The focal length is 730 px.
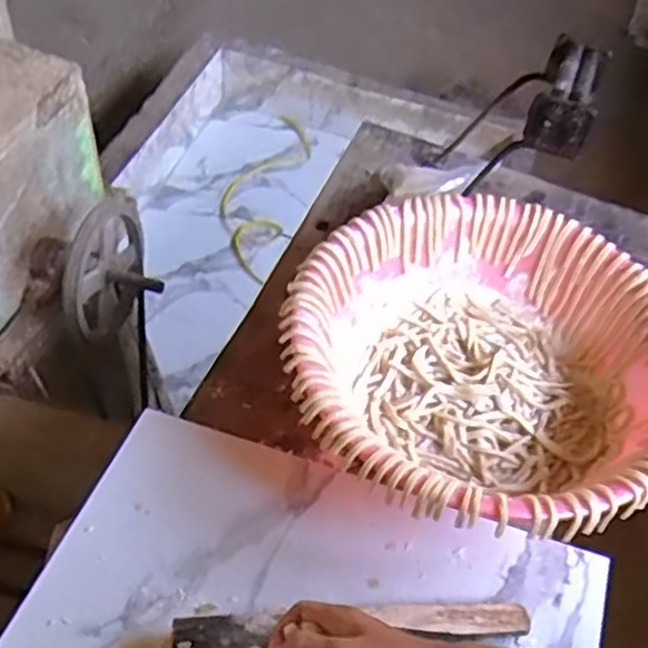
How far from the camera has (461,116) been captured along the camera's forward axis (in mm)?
2418

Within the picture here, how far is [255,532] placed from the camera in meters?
0.692

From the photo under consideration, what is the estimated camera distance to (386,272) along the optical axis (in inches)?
33.95

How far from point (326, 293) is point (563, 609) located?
0.392 m

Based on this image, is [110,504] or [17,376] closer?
[110,504]

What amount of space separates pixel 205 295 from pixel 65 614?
4.689ft

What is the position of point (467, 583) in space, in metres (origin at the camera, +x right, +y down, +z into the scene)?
(0.136, 0.247, 0.666)

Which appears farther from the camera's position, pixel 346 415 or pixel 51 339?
pixel 51 339

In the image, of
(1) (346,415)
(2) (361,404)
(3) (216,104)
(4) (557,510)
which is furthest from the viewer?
(3) (216,104)

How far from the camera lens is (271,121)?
2.585 m

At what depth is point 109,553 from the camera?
0.671 metres

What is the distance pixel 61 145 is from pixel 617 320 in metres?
0.778

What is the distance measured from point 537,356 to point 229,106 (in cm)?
196.4

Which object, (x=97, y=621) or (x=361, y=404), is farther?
(x=361, y=404)

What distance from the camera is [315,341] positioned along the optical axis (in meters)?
0.728

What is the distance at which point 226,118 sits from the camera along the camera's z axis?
258.4 cm

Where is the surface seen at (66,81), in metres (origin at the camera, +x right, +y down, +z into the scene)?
(-0.330, -0.312, 1.065)

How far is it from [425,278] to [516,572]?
37.9cm

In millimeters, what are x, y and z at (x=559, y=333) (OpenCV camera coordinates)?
(293, 11, 886)

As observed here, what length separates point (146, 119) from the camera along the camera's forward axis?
92.77 inches

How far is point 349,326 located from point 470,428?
0.192m

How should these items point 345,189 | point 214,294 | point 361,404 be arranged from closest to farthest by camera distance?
point 361,404, point 345,189, point 214,294

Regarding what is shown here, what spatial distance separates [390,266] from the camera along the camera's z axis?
2.824 feet
